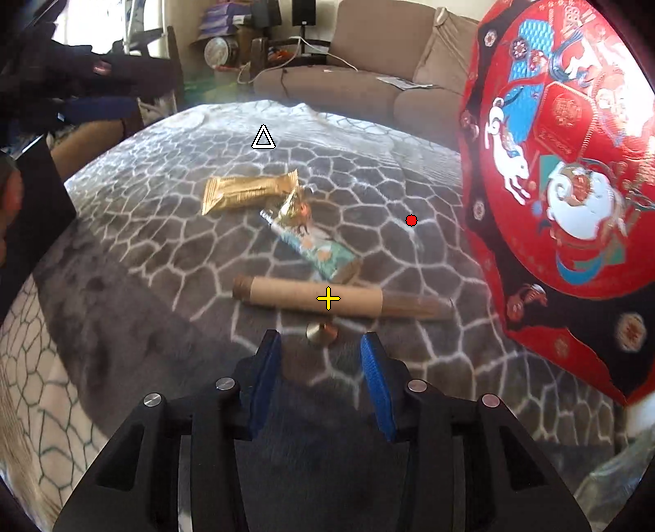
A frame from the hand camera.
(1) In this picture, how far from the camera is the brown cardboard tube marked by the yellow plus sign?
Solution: 133 mm
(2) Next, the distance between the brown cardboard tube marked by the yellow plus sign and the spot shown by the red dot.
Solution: 108 mm
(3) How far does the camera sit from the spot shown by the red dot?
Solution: 194 mm
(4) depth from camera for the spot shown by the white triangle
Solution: 296 mm
